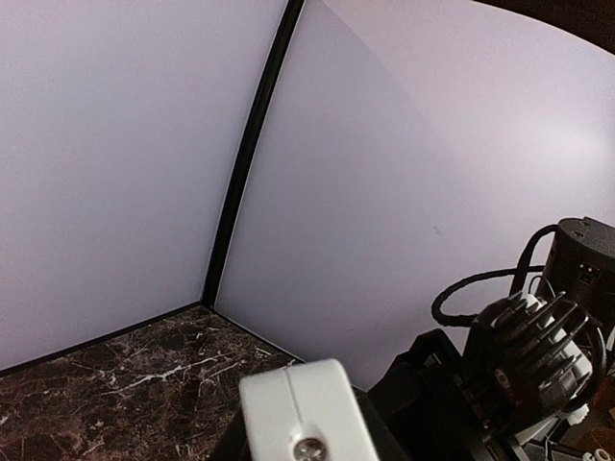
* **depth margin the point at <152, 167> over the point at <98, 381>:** 13.5 cm
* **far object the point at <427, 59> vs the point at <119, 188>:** The point at <427, 59>
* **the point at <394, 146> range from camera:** 68.7 cm
